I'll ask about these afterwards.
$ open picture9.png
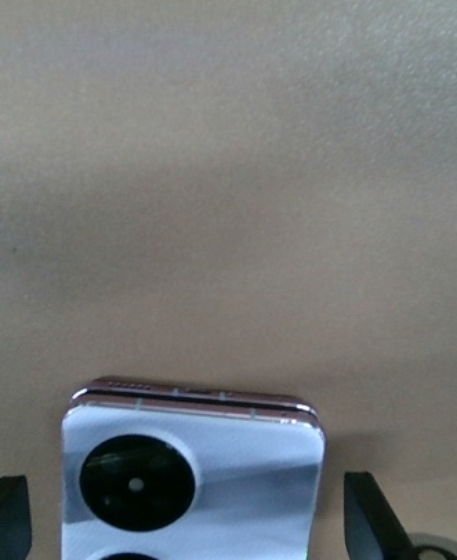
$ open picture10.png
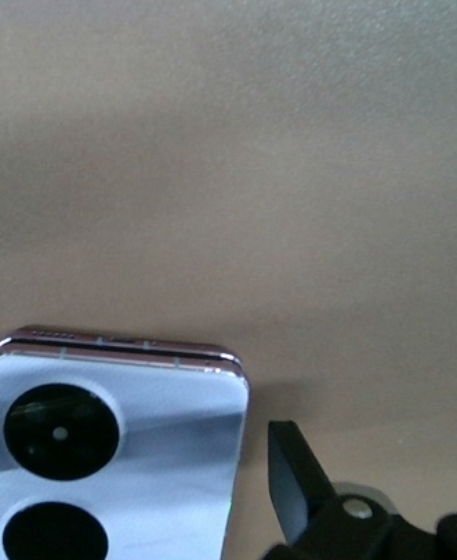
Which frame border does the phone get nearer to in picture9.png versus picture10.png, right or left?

right

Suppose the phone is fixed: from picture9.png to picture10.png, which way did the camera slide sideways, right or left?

right

